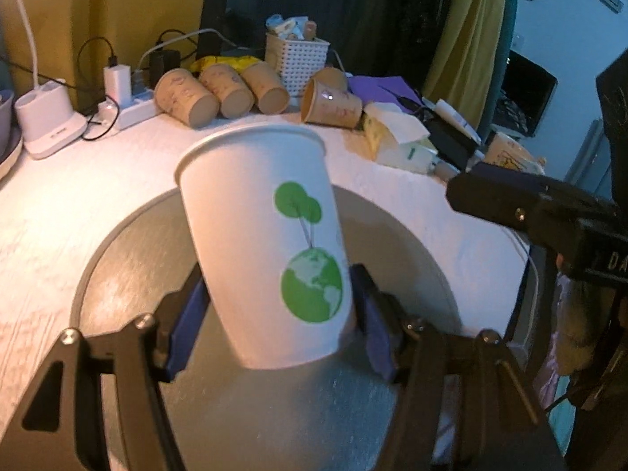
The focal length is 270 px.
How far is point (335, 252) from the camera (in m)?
0.10
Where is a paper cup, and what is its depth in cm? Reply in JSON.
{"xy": [256, 188], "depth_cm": 9.1}
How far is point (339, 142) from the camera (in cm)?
38.8
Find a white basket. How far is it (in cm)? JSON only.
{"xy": [295, 61], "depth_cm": 45.5}
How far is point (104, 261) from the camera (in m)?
0.18
